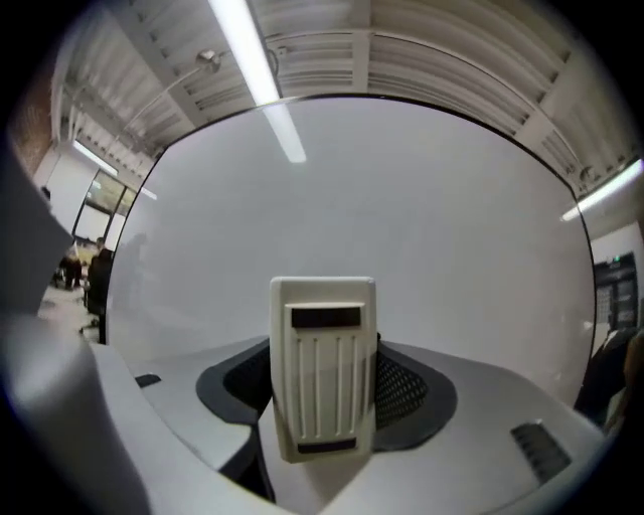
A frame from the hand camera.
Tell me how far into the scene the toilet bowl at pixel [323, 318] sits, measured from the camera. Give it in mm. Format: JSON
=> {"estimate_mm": null}
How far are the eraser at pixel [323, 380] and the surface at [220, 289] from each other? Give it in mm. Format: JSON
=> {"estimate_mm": 109}
